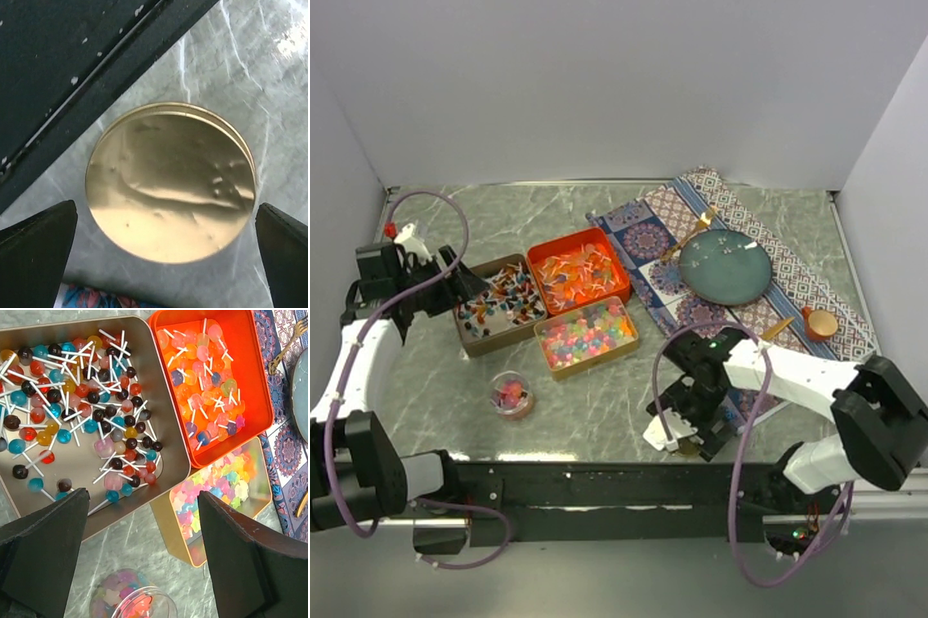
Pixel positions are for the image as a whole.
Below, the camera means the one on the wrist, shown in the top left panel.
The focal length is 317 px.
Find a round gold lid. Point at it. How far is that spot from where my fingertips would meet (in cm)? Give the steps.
Where the fingertips would meet: pixel (163, 210), depth: about 14.9 cm
Round gold lid: pixel (170, 180), depth: about 14.0 cm
Ahead = object depth - fingertip depth = 14.0 - 14.9 = -0.9 cm
Right of the fingertips: about 0.3 cm
Down from the fingertips: about -1.4 cm
Total distance = sqrt(ahead^2 + right^2 + down^2) = sqrt((-0.9)^2 + 0.3^2 + (-1.4)^2) = 1.7 cm
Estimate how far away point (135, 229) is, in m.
0.151
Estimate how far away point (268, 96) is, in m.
0.143
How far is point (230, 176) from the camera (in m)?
0.139
